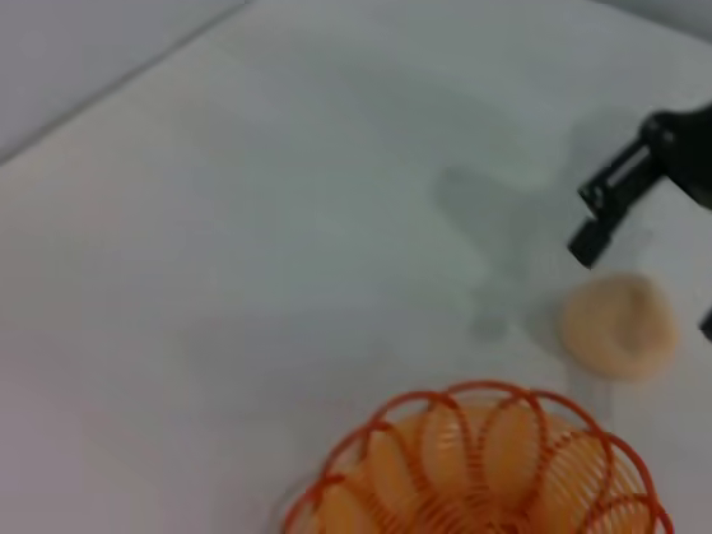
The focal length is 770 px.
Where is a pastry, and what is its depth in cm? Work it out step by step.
Pixel: (618, 325)
Opposite edges: (564, 347), (673, 311)
Span in pixels = √((673 − 564)² + (347 − 311)²) = 115 px
Real span ≈ 6.5 cm
Distance = focal length × real span / span in pixels = 770 × 6.5 / 115 = 43.5 cm
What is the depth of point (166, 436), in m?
0.331
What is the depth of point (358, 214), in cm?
46.5
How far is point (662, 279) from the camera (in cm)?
48.5
